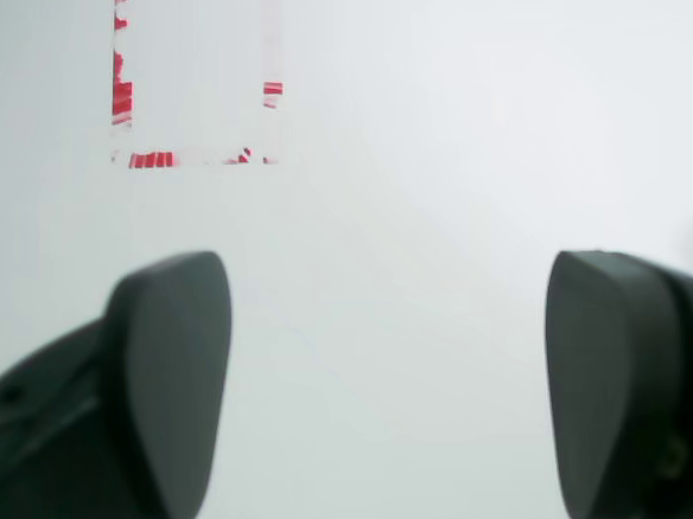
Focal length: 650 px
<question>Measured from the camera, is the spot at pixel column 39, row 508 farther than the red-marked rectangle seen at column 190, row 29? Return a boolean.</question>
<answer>False</answer>
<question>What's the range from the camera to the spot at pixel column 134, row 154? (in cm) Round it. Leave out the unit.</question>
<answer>33</answer>
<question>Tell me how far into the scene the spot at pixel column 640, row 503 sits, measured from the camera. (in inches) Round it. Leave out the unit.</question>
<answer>3</answer>
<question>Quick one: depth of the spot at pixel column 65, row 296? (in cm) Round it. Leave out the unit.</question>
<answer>31</answer>
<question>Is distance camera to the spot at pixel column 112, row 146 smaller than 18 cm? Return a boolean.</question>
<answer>False</answer>
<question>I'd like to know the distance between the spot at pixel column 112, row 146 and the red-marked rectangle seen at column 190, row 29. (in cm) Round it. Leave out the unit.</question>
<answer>7</answer>
